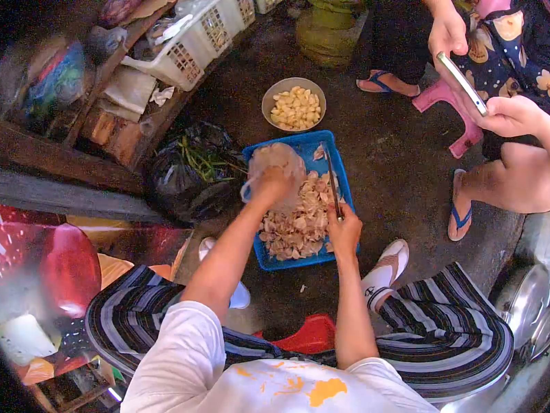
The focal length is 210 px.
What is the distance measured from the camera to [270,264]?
59.9 centimetres

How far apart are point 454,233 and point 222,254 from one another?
708mm

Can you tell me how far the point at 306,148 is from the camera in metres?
0.609

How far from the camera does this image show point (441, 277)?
305 millimetres

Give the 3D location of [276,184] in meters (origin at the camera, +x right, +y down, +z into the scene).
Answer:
(0.003, -0.043, 0.424)

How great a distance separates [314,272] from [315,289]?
0.053m

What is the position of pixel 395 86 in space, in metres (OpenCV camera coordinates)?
(0.423, -0.431, 0.575)

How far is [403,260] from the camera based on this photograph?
0.532 meters

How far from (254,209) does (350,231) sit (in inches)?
7.51

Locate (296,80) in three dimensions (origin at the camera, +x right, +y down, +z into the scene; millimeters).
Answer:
(60, -396, 582)

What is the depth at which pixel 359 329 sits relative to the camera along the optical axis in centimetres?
30.6

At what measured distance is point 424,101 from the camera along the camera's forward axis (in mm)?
554

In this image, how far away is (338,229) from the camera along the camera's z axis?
1.350ft

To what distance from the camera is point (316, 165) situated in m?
0.617

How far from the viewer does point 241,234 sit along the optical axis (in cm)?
34.7

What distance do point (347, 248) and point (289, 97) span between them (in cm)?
48.2
